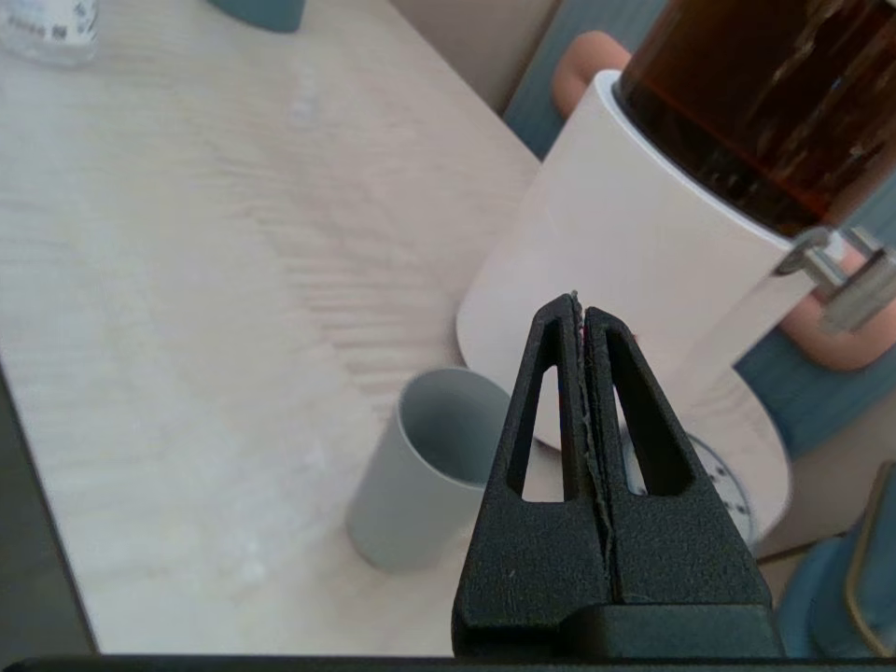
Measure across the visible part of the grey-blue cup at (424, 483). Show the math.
Physical size ≈ 13.3 cm
Opposite edges: (386, 570), (474, 372)
Apparent size = √((474 - 386)² + (570 - 372)²) = 217 px
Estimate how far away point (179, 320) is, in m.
0.43
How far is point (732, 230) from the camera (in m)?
0.36
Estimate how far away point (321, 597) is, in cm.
34.4
